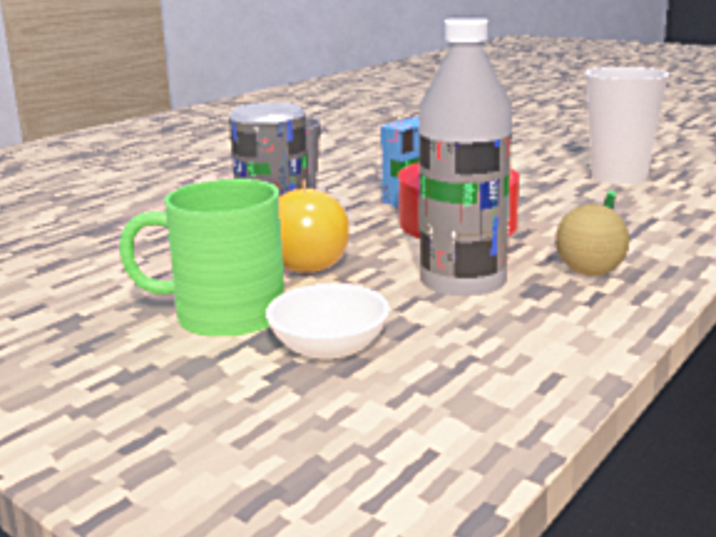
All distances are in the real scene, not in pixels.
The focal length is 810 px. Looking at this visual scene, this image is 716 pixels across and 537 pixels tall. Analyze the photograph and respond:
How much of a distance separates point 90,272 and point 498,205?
342 mm

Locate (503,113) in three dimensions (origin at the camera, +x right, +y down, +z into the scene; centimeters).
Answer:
(10.4, -11.1, 57.0)

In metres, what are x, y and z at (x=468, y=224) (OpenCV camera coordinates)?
(0.081, -0.032, 0.592)

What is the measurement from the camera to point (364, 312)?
22.23 inches

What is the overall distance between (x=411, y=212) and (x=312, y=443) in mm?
321

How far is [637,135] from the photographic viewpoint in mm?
834

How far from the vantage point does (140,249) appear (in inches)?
28.51

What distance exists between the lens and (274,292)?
575 mm

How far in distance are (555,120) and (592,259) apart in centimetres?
58.3

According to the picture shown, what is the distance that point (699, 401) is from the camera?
81.67 inches

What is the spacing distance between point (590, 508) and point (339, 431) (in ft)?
4.646

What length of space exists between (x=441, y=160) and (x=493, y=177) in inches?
1.58

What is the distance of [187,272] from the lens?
55.4cm

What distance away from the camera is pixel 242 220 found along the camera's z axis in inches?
21.14

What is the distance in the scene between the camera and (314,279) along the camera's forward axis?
65.2 centimetres

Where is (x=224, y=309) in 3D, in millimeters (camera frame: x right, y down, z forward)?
(-91, 27, 558)

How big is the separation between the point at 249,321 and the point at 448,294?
154mm

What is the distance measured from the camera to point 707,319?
23.73 inches
